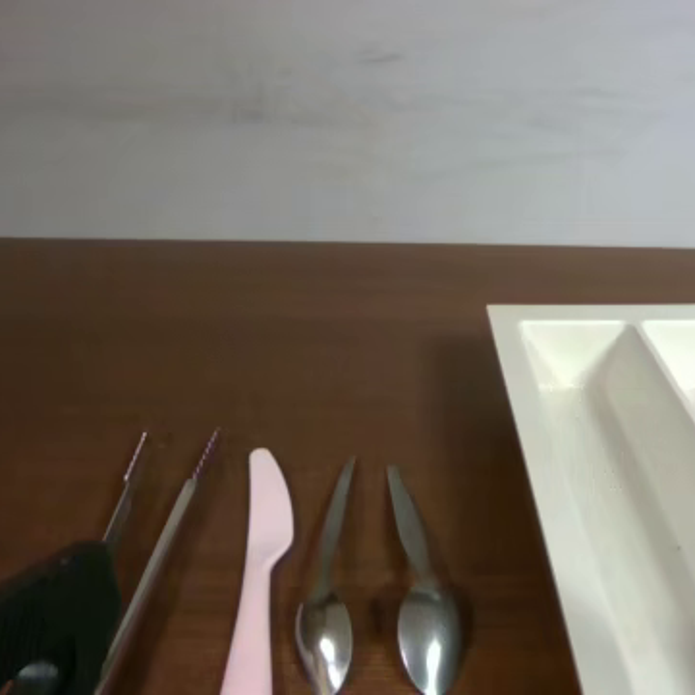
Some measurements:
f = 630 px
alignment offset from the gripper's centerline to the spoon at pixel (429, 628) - right by 0.006 m; down by 0.142 m
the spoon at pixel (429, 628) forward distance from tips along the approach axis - 0.107 m
